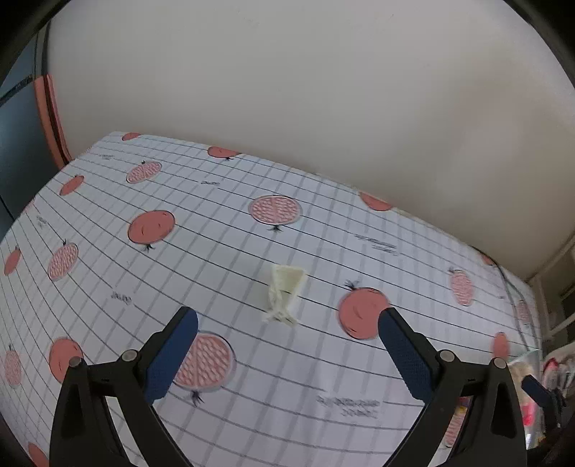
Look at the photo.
**Question:** Tell me if the surface at [238, 160] is nearer to the camera than 0.16 meters. Yes or no?
**Answer:** No

**Question:** Compute the depth of the surface at [248, 314] in camera coordinates. [m] Answer in a sentence.
**Answer:** That's 0.212 meters.

**Question:** Estimate the camera's range to the surface at [209, 65]. [m] Answer in a sentence.
**Answer:** Its depth is about 0.319 meters.

**Question:** Taking depth into account, what's the distance between the surface at [332, 343] and the surface at [440, 99] in m? Answer in a sentence.
**Answer:** The distance is about 0.412 meters.

**Question:** Along the viewing direction, how far away is the surface at [206, 87] in m? Answer in a sentence.
**Answer:** I'd estimate 0.361 meters.

**Question:** Does the gap between the lens and the surface at [332, 343] exceed 0.13 meters? Yes or no?
**Answer:** Yes

**Question:** please estimate depth for the surface at [233, 170]
[m] Tell me briefly.
**Answer:** Roughly 0.346 meters.

